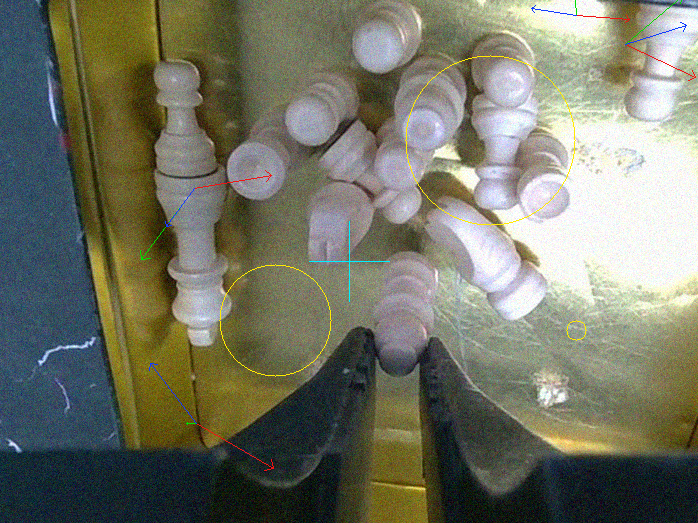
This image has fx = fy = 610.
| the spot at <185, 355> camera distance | 20.0 centimetres |
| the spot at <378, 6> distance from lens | 13.5 centimetres |
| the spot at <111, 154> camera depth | 14.6 centimetres |
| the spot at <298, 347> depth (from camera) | 19.8 centimetres |
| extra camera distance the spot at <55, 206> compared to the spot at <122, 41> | 4.9 centimetres |
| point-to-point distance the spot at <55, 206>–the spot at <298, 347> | 8.6 centimetres |
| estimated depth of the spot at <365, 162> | 14.9 centimetres |
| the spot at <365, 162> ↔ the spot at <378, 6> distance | 3.6 centimetres |
